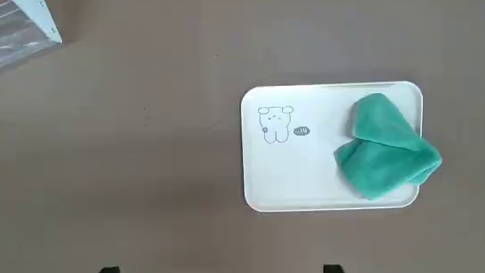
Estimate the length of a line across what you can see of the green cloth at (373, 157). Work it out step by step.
Real size ≈ 13.3 cm
Opposite edges: (349, 181), (409, 124)
Size in pixels = √((409 − 349)² + (181 − 124)²) = 83 px
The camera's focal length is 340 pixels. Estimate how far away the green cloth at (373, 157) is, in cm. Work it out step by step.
Depth = focal length × real size ÷ size in pixels = 340 × 13.3 ÷ 83 = 54.5 cm
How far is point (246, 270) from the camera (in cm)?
63.6
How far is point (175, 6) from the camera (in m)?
0.568
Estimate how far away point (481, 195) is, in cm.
60.3
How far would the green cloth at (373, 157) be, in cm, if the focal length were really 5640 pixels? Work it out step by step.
Depth = focal length × real size ÷ size in pixels = 5640 × 13.3 ÷ 83 = 903.8 cm
